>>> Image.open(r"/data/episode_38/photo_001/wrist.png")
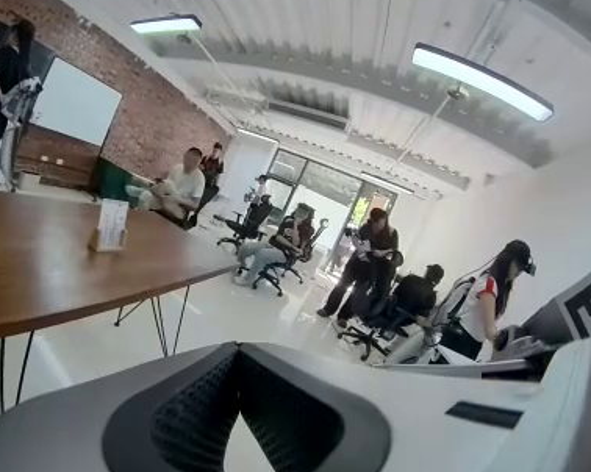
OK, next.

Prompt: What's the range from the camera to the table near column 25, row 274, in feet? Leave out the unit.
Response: 0.8

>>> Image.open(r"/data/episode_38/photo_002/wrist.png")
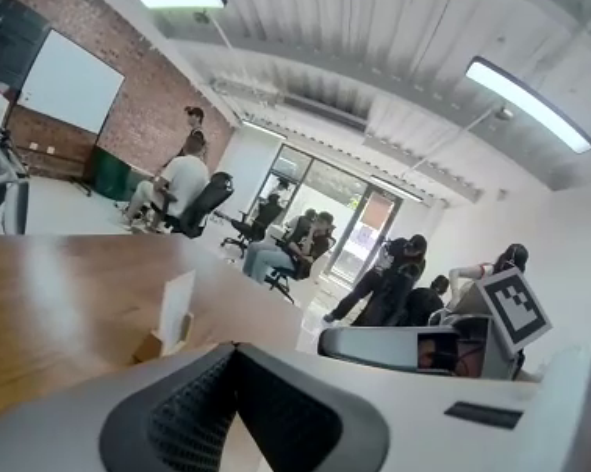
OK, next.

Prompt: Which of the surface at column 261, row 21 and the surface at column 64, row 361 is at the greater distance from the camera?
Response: surface at column 261, row 21

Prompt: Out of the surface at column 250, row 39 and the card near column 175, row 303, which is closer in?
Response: card near column 175, row 303

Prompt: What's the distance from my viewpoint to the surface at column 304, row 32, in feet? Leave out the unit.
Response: 7.4

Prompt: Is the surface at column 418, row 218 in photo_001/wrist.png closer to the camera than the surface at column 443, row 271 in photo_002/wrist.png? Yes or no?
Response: No.

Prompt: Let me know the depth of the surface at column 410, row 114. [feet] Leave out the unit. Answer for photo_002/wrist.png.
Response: 10.1

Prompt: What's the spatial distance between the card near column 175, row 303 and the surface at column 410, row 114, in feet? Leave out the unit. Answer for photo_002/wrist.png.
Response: 12.3

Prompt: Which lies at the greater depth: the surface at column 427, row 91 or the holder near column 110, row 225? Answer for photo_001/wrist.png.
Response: surface at column 427, row 91

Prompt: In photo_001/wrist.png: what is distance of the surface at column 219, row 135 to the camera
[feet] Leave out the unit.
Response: 18.0

